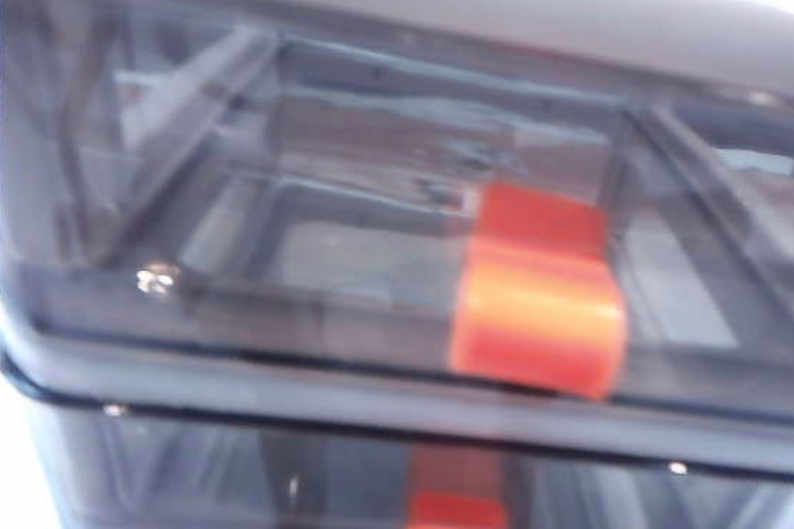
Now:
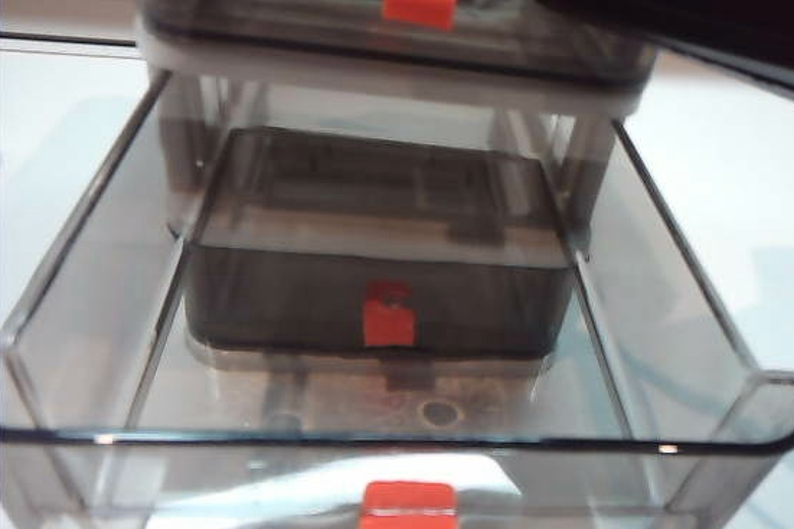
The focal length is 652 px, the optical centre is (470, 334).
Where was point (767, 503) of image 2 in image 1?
out of view
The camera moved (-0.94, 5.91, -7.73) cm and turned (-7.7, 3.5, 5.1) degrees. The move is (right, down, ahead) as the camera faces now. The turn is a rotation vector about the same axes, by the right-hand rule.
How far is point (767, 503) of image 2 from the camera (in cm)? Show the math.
Same point in image 1: out of view, so can't triangulate
Depth ≈ 21.8 cm
